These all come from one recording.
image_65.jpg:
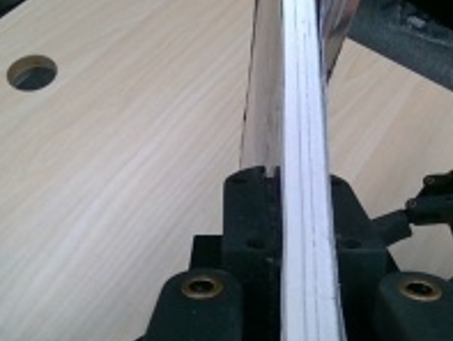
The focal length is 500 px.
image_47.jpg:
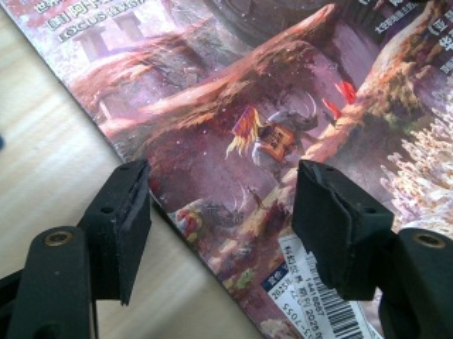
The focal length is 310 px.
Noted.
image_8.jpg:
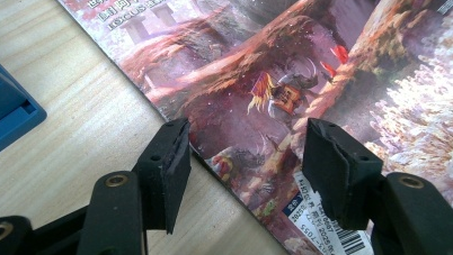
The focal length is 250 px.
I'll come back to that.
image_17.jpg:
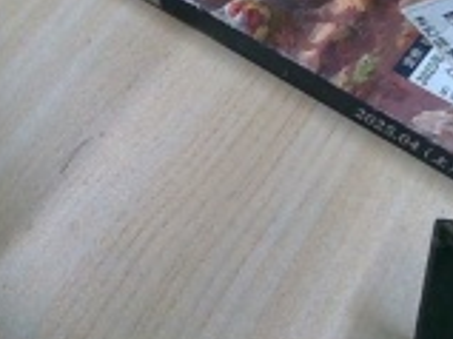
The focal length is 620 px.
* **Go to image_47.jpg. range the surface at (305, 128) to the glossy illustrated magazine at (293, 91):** 0.7 in
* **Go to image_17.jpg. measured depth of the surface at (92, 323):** 3.9 in
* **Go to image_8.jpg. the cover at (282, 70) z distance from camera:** 5.0 in
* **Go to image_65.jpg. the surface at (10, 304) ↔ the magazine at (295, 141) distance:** 14.6 in
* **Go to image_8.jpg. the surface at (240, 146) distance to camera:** 4.4 in
